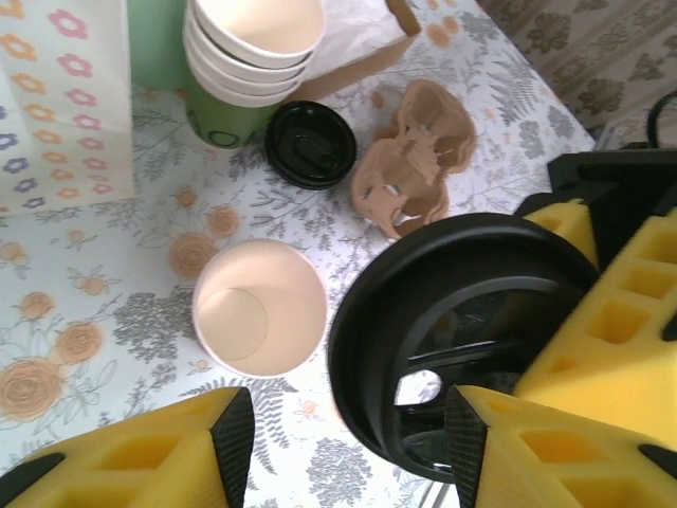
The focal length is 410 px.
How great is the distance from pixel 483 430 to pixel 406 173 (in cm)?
39.6

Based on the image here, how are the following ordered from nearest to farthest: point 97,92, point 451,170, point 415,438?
1. point 415,438
2. point 97,92
3. point 451,170

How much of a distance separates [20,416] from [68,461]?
289 mm

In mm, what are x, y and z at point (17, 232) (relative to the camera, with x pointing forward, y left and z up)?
(304, 242, 17)

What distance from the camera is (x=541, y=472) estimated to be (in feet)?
0.189

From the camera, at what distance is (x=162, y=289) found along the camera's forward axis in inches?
13.27

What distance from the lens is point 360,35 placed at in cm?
45.0

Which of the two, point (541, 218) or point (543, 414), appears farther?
point (541, 218)

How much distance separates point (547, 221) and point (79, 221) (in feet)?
1.098

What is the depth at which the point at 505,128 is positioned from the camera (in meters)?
0.591

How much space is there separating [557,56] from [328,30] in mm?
471

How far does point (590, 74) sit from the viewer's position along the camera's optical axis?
0.684m

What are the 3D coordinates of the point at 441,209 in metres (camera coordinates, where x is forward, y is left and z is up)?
(0.434, -0.105, 0.048)

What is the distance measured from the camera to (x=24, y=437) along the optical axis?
0.275m

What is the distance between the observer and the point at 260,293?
35.6 centimetres

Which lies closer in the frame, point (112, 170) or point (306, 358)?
point (306, 358)

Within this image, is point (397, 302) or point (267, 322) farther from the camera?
point (267, 322)

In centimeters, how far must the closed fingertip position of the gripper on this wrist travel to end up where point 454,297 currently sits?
3.5

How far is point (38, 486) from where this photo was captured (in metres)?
0.056

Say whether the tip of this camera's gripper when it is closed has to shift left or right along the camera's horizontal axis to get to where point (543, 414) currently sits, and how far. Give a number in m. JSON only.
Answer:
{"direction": "right", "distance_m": 0.035}

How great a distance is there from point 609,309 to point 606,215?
0.147 feet

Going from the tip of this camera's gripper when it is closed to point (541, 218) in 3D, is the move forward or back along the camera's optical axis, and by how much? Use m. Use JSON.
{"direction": "forward", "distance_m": 0.040}

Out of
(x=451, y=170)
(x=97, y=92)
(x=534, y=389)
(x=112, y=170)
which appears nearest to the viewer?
(x=534, y=389)

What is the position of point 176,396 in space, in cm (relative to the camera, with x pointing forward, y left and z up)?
(32.1, 13.0, -11.1)

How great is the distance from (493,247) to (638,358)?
0.040m

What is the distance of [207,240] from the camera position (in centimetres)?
36.4

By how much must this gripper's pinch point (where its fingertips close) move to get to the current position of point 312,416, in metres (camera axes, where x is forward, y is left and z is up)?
(0.269, 0.028, -0.108)
